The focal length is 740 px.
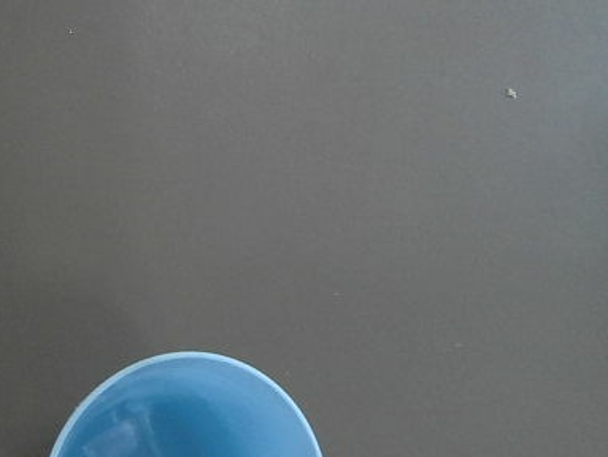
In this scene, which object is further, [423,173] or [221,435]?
[423,173]

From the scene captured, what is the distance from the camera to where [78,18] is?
303mm

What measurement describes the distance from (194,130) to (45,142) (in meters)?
0.062

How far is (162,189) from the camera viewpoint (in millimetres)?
298

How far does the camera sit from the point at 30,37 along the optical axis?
0.293 metres

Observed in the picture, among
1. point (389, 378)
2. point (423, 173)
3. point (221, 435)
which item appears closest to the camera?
point (221, 435)

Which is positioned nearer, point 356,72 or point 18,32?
point 18,32

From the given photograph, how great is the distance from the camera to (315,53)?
343mm

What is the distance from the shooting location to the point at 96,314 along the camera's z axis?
10.84 inches

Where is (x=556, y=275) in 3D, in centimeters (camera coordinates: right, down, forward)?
(11.9, 2.2, 36.2)

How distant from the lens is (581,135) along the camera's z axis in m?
0.392

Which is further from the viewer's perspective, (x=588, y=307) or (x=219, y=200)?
(x=588, y=307)

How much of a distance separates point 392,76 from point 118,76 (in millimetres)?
132

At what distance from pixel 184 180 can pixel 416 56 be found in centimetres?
13.8

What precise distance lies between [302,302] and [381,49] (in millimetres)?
133

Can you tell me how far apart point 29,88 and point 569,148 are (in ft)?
0.867

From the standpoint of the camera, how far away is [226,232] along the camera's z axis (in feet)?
0.998

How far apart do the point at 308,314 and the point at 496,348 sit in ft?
0.295

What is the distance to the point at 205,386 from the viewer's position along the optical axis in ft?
0.765

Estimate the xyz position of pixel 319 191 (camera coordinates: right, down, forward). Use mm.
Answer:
(7, -16, 325)

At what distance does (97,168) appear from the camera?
290 mm

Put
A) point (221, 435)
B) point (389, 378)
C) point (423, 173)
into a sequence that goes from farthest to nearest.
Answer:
point (423, 173) > point (389, 378) > point (221, 435)

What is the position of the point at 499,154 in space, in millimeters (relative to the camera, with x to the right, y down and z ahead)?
(95, -36, 369)
